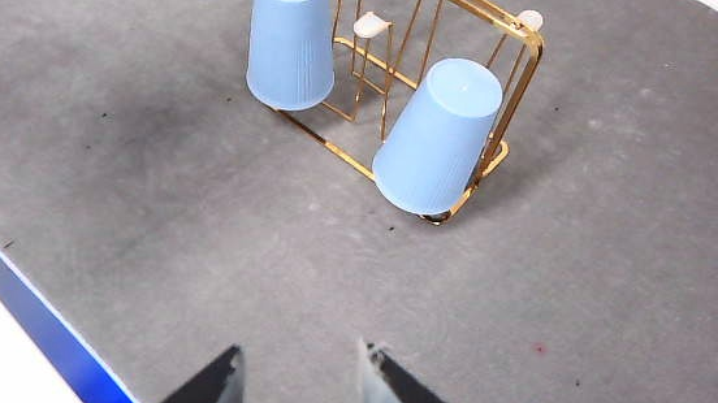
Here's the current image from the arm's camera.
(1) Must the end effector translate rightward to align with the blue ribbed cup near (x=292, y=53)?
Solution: No.
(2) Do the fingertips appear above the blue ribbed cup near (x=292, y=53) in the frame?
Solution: No.
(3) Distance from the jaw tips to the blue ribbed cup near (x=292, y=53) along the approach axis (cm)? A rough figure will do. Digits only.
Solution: 39
